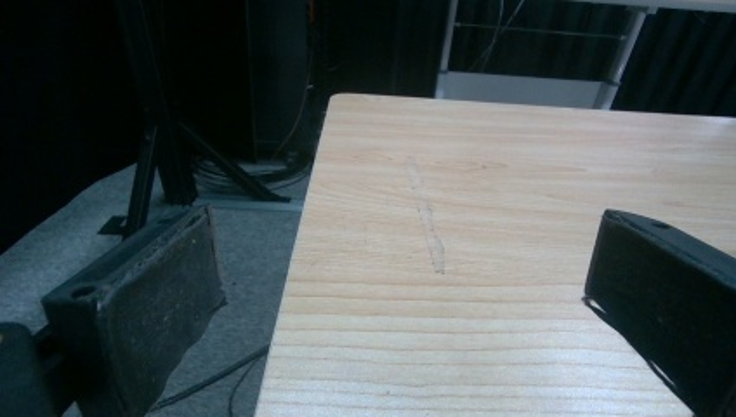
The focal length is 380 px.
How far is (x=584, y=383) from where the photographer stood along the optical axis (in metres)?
0.153

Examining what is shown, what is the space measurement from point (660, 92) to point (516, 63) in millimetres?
568

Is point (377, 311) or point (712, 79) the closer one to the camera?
point (377, 311)

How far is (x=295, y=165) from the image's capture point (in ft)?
4.500

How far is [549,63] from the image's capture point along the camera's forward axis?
4.237 feet

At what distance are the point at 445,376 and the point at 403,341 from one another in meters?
0.023

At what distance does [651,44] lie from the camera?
1290 mm

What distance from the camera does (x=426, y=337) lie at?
0.167 m

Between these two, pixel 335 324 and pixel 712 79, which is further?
pixel 712 79

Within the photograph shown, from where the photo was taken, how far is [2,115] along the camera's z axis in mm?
782

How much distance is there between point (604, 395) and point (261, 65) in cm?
126.9

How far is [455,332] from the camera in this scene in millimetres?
171

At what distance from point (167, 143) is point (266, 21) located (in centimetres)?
48.5

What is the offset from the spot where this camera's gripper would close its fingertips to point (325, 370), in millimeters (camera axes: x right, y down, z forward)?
(-27, 58, 38)

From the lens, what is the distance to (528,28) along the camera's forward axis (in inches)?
49.04

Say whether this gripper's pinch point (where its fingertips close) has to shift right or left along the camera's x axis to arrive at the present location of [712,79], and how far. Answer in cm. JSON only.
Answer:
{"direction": "right", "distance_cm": 122.3}

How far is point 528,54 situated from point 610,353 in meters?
1.339

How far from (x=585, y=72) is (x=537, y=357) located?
142.8 cm

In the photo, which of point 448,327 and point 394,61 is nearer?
point 448,327

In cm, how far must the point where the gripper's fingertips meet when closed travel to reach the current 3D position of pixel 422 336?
7.5

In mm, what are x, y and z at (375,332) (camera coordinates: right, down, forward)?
(3, 55, 168)

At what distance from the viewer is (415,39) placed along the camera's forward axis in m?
1.264

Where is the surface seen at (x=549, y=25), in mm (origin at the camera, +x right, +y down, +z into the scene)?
(600, -608, 1238)

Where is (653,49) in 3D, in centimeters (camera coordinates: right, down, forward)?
(99.1, -55.4, 129.8)

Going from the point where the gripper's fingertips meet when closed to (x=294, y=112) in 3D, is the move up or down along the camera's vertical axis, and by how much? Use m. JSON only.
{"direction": "up", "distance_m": 0.345}
